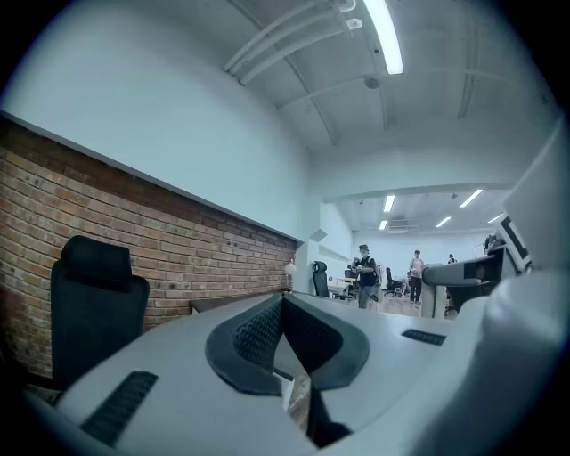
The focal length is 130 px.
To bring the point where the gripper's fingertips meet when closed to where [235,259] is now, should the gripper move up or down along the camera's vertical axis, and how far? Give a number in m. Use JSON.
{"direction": "down", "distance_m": 0.205}

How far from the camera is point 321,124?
67.22 inches

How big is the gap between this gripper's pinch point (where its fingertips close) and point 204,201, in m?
0.888

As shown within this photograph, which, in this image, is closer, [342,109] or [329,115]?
[342,109]

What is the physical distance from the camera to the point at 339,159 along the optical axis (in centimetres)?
197.5

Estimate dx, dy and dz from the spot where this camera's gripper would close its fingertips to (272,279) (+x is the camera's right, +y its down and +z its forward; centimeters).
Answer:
(-11.1, 51.5, 135.8)

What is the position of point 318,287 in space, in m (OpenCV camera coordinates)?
(0.494, 0.773, 1.670)

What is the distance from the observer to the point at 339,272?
418.3 cm

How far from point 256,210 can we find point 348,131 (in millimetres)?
2211

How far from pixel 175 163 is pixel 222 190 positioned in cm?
34.1

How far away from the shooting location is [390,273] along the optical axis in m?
4.112

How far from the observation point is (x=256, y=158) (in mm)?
1160

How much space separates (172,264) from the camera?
0.688m

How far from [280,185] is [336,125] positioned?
5.284ft

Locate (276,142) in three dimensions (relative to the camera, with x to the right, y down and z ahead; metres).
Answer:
(-0.055, -1.037, 1.434)

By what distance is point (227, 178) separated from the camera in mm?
905

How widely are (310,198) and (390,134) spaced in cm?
178.6

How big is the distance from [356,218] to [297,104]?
14.796 ft

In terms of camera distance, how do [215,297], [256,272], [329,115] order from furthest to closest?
1. [329,115]
2. [256,272]
3. [215,297]

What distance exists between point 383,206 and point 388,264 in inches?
100.80

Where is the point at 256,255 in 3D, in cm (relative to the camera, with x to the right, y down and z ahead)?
(-24.7, 25.6, 129.3)

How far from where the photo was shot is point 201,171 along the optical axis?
2.432 ft

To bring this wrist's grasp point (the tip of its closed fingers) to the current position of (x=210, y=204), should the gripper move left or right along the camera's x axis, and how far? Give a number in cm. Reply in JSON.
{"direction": "left", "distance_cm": 48.3}

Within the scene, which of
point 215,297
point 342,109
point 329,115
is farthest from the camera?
point 329,115

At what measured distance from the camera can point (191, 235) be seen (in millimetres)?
803

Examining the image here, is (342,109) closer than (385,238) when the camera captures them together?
Yes

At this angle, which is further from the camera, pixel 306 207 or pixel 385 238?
pixel 385 238
